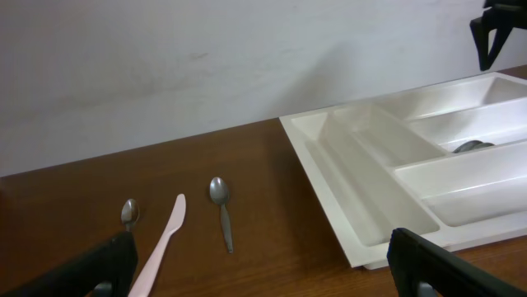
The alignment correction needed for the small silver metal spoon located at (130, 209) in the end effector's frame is 20.0 cm to the left and 18.3 cm down.
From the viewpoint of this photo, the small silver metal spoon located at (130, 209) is 39.8 cm away.
